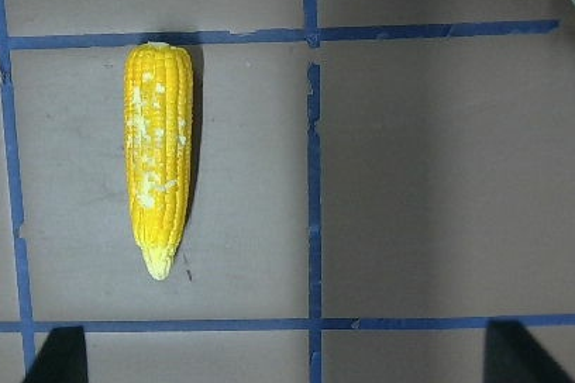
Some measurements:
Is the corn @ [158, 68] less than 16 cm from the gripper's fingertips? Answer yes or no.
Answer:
no
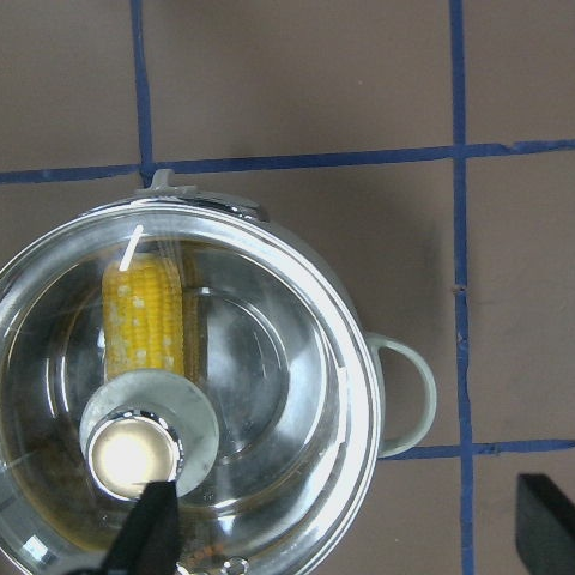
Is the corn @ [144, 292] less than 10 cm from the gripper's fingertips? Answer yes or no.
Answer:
no
